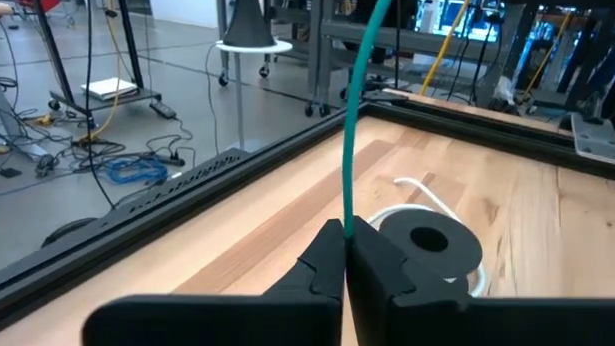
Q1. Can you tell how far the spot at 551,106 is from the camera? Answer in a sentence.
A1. The distance between the lens and the spot at 551,106 is 2.88 m.

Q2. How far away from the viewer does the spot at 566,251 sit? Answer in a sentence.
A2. The distance between the lens and the spot at 566,251 is 0.26 m.

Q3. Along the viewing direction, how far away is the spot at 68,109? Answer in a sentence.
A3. The spot at 68,109 is at a depth of 2.46 m.

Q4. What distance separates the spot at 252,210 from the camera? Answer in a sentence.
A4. Seen from the camera, the spot at 252,210 lies at a depth of 0.29 m.

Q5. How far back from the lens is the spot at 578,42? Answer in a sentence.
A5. The range from the camera to the spot at 578,42 is 3.09 m.

